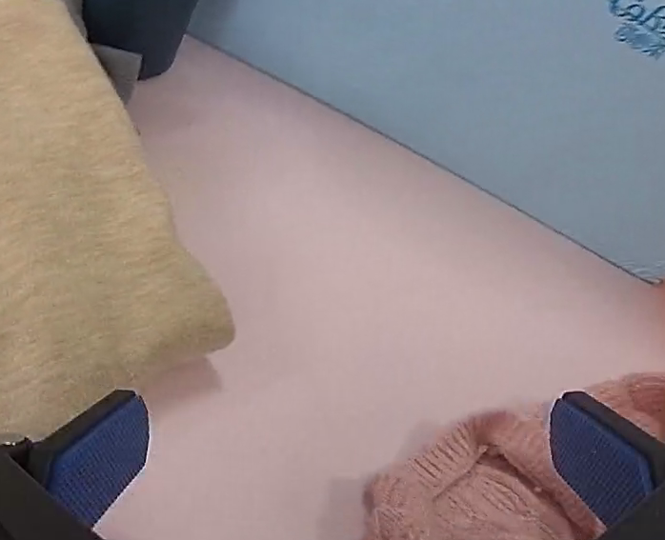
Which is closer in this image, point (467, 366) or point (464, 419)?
point (464, 419)

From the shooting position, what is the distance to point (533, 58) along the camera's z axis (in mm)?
371

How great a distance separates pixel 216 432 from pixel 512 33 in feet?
0.883

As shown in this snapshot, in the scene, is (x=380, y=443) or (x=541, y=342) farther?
(x=541, y=342)

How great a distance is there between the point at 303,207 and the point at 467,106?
0.434ft

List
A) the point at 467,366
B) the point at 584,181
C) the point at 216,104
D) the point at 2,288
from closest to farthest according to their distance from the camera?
the point at 2,288, the point at 467,366, the point at 216,104, the point at 584,181

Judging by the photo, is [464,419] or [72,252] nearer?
[72,252]

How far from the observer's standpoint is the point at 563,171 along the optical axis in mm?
410

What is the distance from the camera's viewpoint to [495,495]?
23.3cm

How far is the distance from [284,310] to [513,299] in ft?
0.454

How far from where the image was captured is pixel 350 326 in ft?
0.908

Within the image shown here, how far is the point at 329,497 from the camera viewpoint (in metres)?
0.211

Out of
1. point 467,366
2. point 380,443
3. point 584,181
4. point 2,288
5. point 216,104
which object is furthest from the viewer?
point 584,181

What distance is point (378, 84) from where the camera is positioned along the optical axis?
39.5 centimetres

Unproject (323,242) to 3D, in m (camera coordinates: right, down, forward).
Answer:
(-0.004, -0.012, 0.309)

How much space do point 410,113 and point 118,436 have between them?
0.317 m

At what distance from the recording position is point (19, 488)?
0.270 ft

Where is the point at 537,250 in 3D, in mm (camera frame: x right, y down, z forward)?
(120, -11, 407)

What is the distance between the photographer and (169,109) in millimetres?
327

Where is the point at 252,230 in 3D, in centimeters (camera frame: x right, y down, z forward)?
(-3.2, -1.6, 29.0)

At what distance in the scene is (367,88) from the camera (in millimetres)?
398

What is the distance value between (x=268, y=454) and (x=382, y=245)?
141 mm

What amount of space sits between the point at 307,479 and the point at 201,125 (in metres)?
0.185
